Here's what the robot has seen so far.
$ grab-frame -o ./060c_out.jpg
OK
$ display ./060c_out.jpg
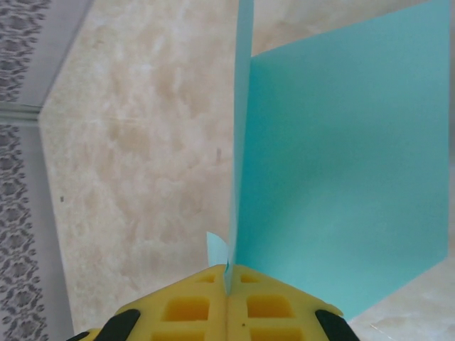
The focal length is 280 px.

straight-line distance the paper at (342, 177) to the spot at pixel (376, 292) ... 7.2 centimeters
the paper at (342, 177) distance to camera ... 17.3 centimeters
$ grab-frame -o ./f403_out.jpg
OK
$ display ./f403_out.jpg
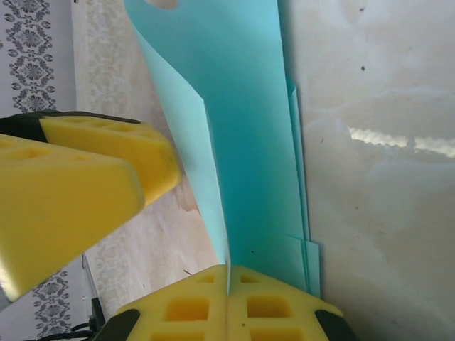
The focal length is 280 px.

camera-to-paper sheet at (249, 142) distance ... 8.9 centimeters
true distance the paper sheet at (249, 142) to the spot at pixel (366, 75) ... 3.9 centimeters
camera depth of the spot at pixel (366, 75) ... 6.1 centimeters
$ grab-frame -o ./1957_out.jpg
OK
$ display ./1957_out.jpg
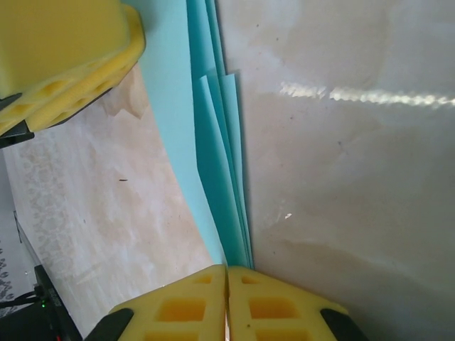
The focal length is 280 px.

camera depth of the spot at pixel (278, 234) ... 7.7 centimeters
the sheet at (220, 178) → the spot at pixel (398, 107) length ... 5.1 centimeters
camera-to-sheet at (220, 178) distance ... 8.6 centimeters
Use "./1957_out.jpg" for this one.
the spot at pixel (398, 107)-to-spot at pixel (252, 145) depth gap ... 2.7 centimeters
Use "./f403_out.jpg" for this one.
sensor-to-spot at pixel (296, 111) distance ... 7.7 centimeters
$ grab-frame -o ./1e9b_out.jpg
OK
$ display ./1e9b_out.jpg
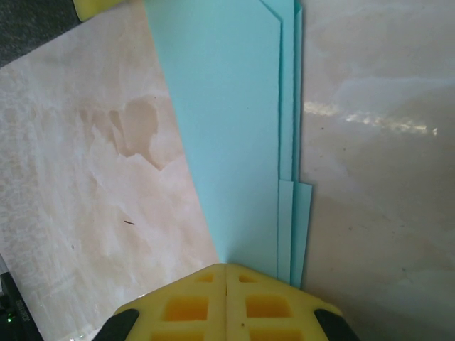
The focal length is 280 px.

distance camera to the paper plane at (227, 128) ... 8.4 centimeters
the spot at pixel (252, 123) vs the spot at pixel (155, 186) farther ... the spot at pixel (155, 186)
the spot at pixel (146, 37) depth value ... 10.6 centimeters
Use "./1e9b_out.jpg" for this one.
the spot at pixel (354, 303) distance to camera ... 6.8 centimeters
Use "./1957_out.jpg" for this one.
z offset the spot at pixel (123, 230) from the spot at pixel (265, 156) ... 8.0 centimeters
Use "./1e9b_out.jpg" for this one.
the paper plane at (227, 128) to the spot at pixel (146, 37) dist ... 5.4 centimeters
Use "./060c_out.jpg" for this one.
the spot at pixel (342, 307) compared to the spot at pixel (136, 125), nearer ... the spot at pixel (342, 307)
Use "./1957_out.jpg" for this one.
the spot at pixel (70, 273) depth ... 28.1 centimeters
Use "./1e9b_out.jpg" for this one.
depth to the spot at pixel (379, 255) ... 6.2 centimeters
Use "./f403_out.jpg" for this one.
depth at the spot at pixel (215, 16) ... 9.5 centimeters
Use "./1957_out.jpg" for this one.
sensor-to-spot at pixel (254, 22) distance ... 7.0 centimeters
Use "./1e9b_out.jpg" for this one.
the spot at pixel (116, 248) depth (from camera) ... 15.0 centimeters
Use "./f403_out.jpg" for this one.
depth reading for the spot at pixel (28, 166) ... 6.3 centimeters
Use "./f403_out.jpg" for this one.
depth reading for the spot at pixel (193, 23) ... 9.9 centimeters
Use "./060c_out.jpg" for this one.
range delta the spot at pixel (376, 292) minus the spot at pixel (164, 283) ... -15.5 centimeters
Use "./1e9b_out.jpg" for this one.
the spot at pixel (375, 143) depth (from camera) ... 6.0 centimeters
